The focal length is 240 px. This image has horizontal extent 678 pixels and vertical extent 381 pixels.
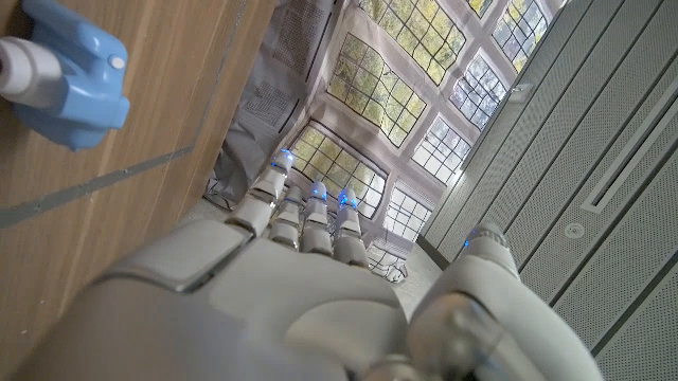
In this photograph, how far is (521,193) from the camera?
1439 millimetres

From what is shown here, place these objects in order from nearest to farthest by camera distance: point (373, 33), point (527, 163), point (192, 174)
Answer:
point (192, 174)
point (373, 33)
point (527, 163)

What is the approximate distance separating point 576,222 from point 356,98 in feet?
4.019

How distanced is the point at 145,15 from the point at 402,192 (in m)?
0.812

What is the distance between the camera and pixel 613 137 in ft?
3.733

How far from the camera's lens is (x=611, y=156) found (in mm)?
1117

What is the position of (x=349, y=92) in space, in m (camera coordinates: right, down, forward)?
(0.018, -0.305, 0.732)

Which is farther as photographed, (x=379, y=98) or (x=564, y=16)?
(x=564, y=16)

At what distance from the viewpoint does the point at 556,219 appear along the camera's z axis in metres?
1.216

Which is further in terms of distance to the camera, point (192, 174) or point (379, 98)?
point (379, 98)

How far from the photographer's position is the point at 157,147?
0.373 meters

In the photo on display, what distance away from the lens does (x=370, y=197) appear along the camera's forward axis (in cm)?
81.5

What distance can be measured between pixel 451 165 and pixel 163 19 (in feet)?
2.995

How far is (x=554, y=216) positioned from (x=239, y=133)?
1540 millimetres

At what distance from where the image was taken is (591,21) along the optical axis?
1.455 meters

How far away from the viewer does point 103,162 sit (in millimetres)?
271

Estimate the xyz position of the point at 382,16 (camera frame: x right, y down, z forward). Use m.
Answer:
(0.113, -0.481, 0.671)

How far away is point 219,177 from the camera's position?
2.630 ft

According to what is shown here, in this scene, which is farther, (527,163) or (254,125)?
(527,163)

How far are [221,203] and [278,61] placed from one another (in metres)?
0.480

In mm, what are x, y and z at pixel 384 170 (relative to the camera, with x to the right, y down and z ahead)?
(143, -90, 825)

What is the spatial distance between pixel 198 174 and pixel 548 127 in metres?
1.874

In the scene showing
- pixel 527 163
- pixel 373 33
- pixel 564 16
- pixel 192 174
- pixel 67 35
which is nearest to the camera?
pixel 67 35
